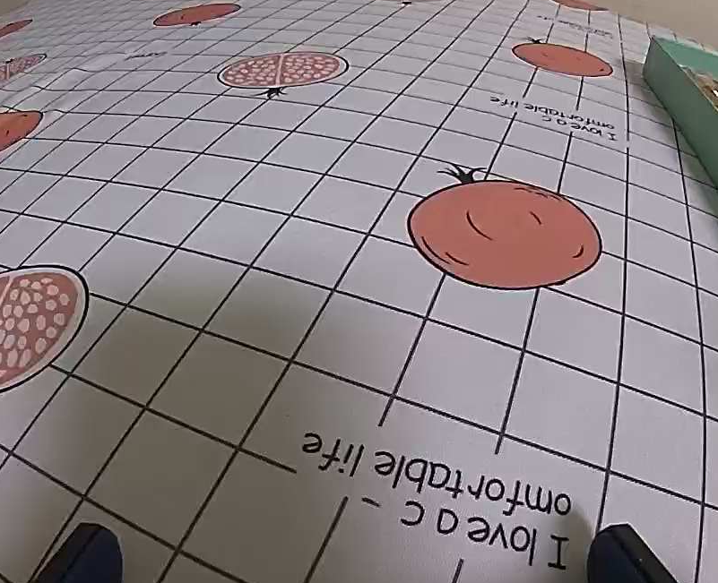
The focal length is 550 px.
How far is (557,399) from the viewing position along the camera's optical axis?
0.14 m

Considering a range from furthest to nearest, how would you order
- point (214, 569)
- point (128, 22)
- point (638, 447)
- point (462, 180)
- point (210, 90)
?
point (128, 22)
point (210, 90)
point (462, 180)
point (638, 447)
point (214, 569)

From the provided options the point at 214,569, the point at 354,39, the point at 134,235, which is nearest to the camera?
the point at 214,569

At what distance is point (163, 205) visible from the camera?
0.664 ft

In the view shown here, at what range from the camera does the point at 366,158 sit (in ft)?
0.73

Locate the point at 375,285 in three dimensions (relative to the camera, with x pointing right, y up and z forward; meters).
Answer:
(0.005, 0.002, 0.169)

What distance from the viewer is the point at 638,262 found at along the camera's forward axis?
0.18m

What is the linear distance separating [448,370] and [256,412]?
0.05 meters

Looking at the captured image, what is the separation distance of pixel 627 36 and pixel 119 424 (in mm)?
485

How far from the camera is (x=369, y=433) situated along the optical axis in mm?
131

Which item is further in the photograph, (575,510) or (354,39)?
(354,39)

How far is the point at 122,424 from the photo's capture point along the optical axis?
13.2cm

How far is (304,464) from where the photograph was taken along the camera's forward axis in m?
0.12

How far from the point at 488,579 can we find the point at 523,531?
0.048 feet

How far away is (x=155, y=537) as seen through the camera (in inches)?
4.32

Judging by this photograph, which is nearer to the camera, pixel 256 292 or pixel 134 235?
pixel 256 292

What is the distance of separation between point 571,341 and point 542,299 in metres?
0.02

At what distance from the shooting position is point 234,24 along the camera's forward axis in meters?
0.38

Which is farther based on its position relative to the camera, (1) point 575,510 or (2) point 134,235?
(2) point 134,235

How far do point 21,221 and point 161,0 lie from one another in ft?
1.26

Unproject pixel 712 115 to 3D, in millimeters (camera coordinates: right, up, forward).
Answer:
(177, 96, 229)

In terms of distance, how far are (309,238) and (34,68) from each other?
33.5 cm

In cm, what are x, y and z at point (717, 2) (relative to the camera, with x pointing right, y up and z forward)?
(37.8, 32.8, 44.0)
